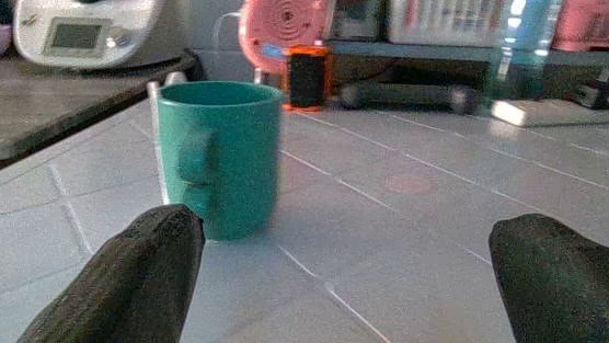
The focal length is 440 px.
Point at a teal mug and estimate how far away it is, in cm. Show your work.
Location: (218, 126)
Opposite edges: (161, 160), (277, 160)
Span in pixels = 277 - 161 = 116 px
True span ≈ 7.0 cm
Distance = focal length * true span / span in pixels = 440 * 7.0 / 116 = 26.6 cm
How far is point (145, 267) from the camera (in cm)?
7.2
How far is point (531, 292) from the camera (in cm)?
8.4
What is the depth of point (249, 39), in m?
0.665
